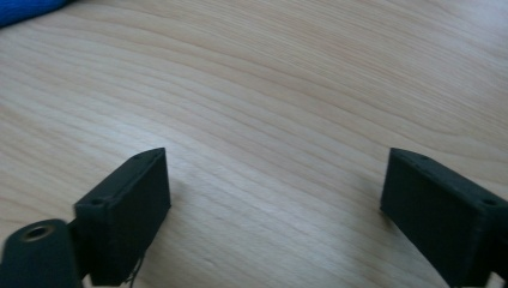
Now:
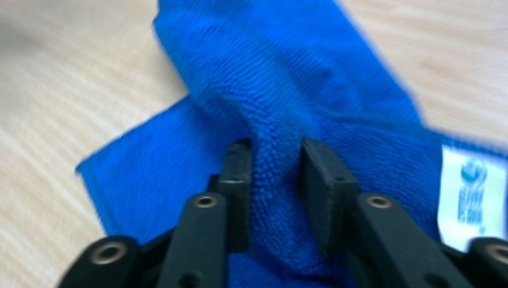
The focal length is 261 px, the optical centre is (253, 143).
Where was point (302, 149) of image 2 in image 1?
on the gripper
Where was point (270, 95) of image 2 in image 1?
out of view
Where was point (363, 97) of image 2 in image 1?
out of view
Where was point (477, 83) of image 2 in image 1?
out of view
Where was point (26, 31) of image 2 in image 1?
out of view
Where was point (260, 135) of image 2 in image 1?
out of view
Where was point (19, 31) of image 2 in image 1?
out of view
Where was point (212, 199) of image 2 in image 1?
on the gripper
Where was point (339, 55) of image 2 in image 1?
out of view
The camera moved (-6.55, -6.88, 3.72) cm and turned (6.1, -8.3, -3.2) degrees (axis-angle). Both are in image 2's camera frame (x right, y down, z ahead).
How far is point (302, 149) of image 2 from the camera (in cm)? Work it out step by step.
In image 1: it moves with the camera, so can't triangulate
Estimated depth ≈ 9.5 cm
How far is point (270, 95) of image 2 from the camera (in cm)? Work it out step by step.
In image 1: out of view, so can't triangulate
Estimated depth ≈ 10.2 cm
